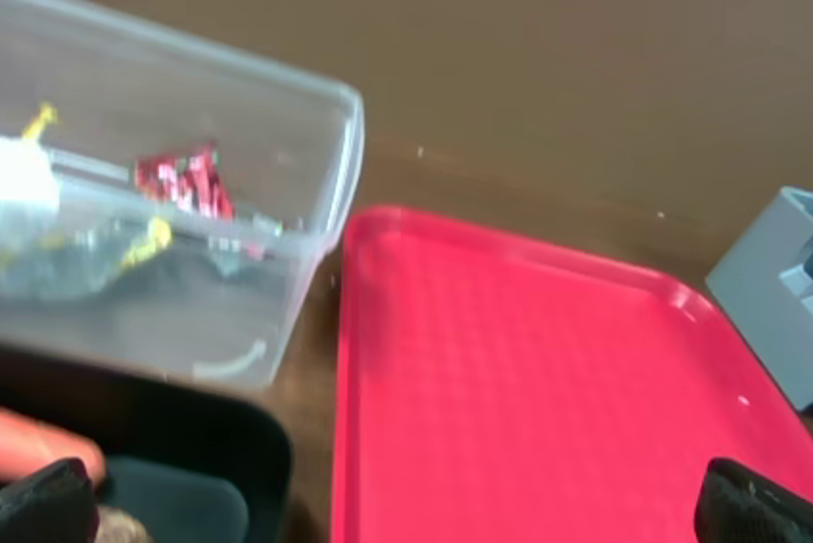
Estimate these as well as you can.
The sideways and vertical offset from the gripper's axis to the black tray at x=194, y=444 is 8.2 cm to the left and 9.9 cm down.
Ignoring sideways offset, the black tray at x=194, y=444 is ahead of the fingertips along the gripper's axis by 12.1 cm.
